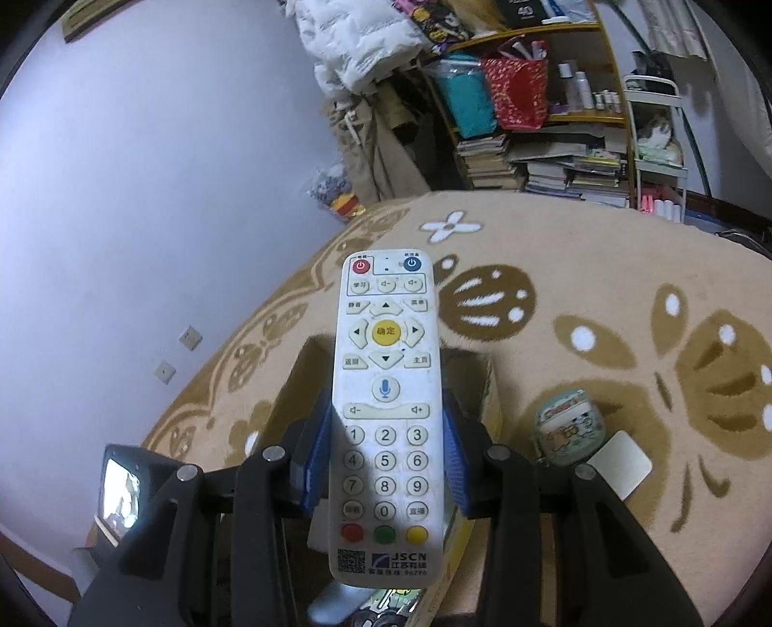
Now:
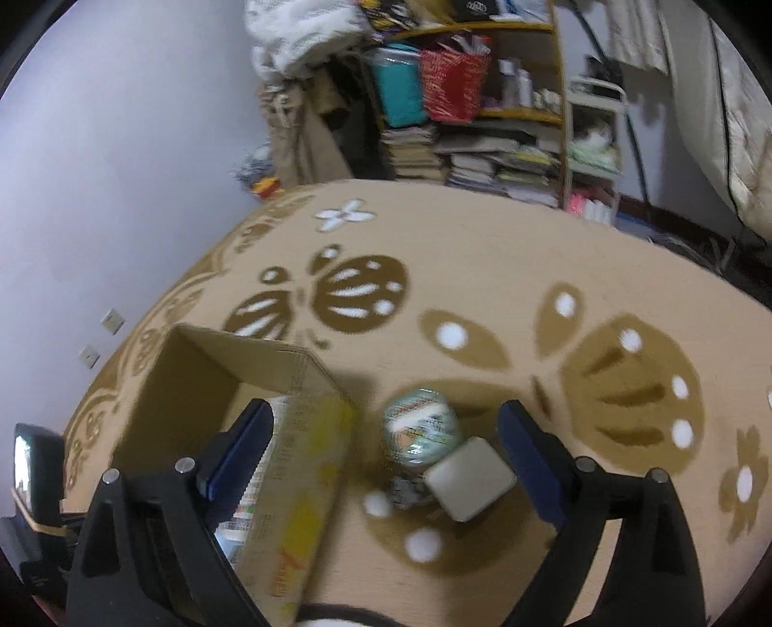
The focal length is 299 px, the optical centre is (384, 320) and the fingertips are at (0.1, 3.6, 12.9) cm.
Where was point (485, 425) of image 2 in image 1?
[623, 420]
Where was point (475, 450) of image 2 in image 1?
[620, 443]
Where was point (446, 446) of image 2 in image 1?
[595, 441]
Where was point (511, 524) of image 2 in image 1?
[645, 512]
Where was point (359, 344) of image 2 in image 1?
[498, 351]
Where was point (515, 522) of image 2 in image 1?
[647, 509]
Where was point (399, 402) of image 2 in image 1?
[551, 405]
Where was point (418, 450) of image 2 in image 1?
[570, 447]
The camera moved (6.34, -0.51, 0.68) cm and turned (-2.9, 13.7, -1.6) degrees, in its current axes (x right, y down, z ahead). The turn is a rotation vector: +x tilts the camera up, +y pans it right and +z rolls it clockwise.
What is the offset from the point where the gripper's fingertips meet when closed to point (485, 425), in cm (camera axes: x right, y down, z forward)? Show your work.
In image 1: (623, 420)
Lens distortion: too large to triangulate
Depth by eye ~ 21.1 cm
Right of the camera ~ 7.8 cm
Down from the camera ~ 8.1 cm
Offset = (right, down, depth) - fingertips = (7.8, 8.1, 21.1) - (0.1, 3.6, 12.9) = (7.7, 4.5, 8.2) cm
If I closed now, would that point be between the fingertips? no
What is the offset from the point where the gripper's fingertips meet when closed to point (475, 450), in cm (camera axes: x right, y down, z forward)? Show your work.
In image 1: (620, 443)
Lens distortion: too large to triangulate
Depth by eye ~ 18.4 cm
Right of the camera ~ 6.3 cm
Down from the camera ~ 8.9 cm
Offset = (right, down, depth) - fingertips = (6.3, 8.9, 18.4) - (0.1, 3.6, 12.9) = (6.2, 5.3, 5.5) cm
If I closed now, would that point be between the fingertips? no
